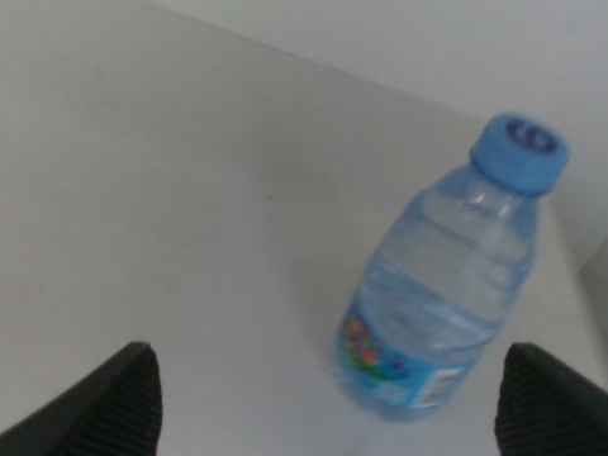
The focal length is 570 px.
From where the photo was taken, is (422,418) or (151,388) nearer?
(151,388)

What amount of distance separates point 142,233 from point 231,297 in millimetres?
67

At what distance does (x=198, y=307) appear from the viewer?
1.020ft

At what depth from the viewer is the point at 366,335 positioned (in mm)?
251

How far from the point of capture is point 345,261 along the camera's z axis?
364 mm

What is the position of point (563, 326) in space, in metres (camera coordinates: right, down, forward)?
(0.165, 0.063, 0.368)

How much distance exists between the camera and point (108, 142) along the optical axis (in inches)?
15.24

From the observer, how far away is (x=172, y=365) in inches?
11.12

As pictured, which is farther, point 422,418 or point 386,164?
point 386,164

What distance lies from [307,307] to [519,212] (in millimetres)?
160

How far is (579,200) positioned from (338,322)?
396 millimetres

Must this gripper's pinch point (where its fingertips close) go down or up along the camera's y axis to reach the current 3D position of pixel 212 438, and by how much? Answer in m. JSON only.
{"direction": "down", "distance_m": 0.064}

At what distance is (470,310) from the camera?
224 millimetres

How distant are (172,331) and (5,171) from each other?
149mm

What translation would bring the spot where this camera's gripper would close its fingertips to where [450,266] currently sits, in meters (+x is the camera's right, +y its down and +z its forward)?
(0.049, -0.017, 0.098)

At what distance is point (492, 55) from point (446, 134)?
0.09 m

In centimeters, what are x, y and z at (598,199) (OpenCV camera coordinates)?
(30.6, -3.0, 59.9)

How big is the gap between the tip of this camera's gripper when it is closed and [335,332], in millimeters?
204

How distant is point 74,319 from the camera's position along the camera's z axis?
0.29 meters

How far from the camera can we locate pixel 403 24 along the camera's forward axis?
0.52 m

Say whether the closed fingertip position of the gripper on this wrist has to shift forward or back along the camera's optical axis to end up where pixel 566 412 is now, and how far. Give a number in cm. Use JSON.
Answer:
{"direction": "back", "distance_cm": 2.7}

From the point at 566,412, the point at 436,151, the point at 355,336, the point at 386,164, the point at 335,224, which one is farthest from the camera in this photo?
the point at 436,151

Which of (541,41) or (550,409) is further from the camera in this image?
(541,41)

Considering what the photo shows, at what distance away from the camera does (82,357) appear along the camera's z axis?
0.899 feet

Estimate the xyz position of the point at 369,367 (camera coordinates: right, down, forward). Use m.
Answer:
(0.029, 0.063, 0.257)

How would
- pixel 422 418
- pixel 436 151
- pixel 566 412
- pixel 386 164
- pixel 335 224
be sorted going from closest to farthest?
pixel 566 412, pixel 422 418, pixel 335 224, pixel 386 164, pixel 436 151

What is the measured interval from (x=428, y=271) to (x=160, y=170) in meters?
0.22
